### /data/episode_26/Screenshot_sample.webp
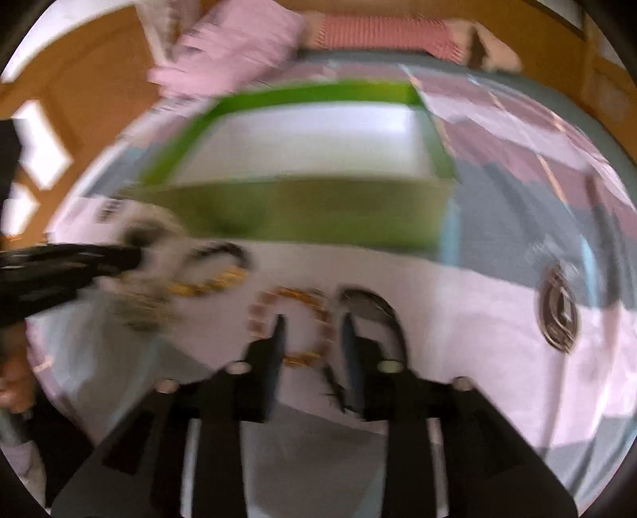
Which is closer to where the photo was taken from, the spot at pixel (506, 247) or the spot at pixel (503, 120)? the spot at pixel (506, 247)
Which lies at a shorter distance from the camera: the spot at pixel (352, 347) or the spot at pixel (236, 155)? the spot at pixel (352, 347)
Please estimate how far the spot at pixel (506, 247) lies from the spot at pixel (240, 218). 22.4 cm
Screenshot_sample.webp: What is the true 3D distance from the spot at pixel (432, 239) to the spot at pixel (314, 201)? 8.9 cm
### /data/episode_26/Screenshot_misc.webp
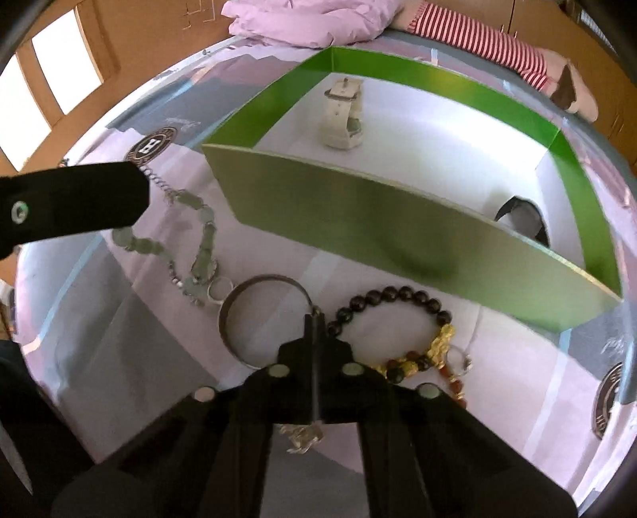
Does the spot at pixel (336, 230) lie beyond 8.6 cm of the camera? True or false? true
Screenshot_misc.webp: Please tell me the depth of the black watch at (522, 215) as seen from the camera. 13.7 cm
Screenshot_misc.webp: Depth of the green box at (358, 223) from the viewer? 11.2 cm
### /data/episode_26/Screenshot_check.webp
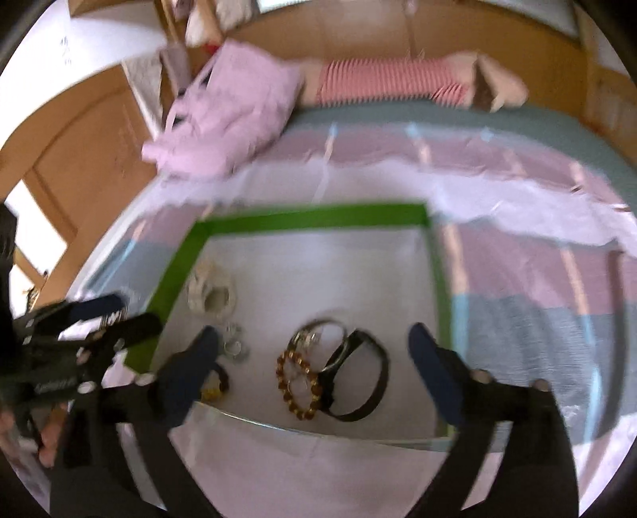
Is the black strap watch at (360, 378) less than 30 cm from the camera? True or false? true
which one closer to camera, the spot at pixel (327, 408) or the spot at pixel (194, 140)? the spot at pixel (327, 408)
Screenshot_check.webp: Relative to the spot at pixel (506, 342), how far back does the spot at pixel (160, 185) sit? 45.2 cm
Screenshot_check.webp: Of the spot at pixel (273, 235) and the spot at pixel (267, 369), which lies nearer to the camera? the spot at pixel (267, 369)
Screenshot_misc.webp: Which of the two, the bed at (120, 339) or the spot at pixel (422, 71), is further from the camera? the spot at pixel (422, 71)
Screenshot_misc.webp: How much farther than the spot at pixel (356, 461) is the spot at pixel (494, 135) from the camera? 8.9 cm
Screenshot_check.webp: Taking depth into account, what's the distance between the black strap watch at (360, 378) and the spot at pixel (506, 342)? 14.1 cm
